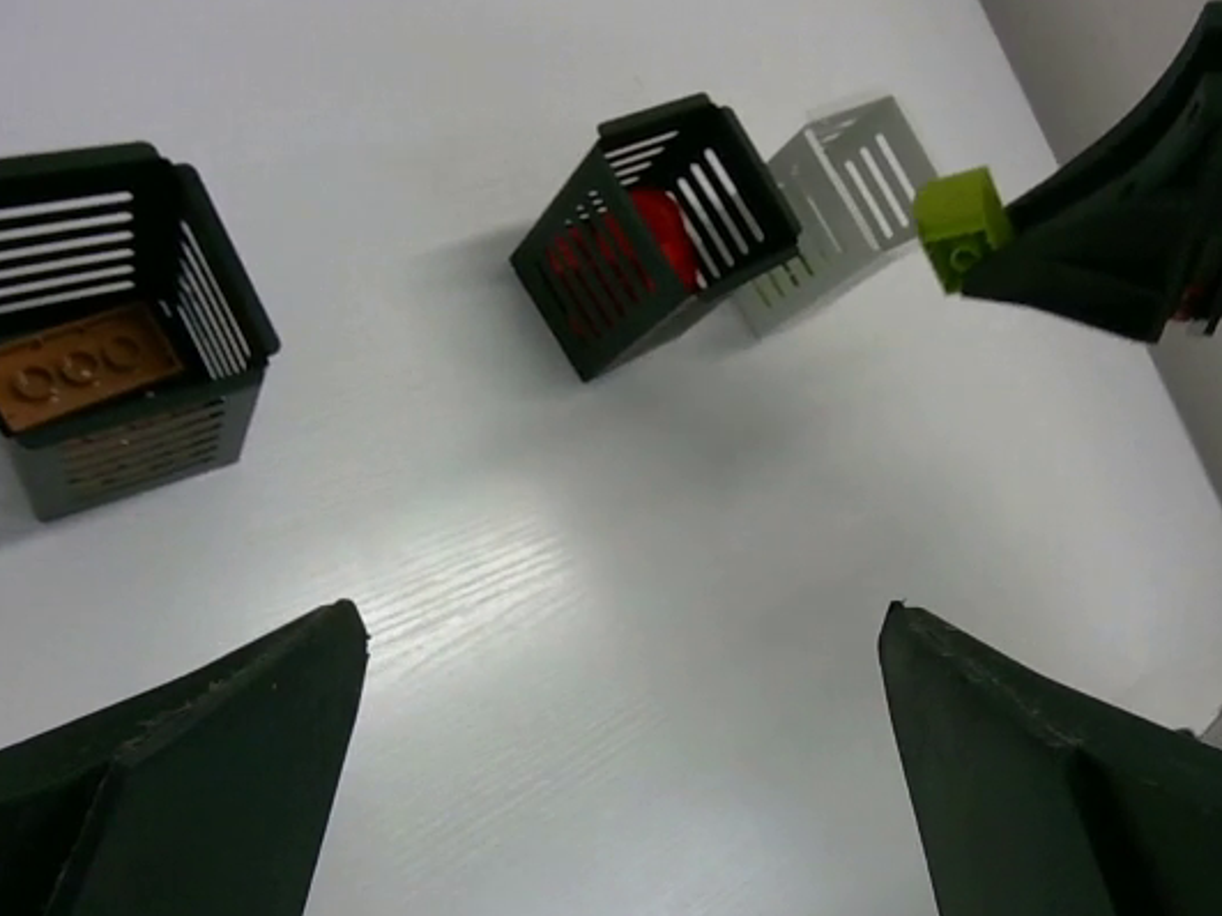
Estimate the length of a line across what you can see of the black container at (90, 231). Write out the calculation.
Real span ≈ 11.8 cm
Edge pixels: (43, 155), (148, 486)
Span in pixels = √((148 - 43)² + (486 - 155)²) = 347 px
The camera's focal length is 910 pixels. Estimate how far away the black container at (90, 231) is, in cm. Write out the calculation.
Depth = focal length · real span / span in pixels = 910 · 11.8 / 347 = 30.9 cm
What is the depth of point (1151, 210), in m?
0.318
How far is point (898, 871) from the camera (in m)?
0.486
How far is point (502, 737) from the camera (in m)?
0.399
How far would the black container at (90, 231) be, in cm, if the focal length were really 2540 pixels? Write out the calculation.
Depth = focal length · real span / span in pixels = 2540 · 11.8 / 347 = 86.4 cm
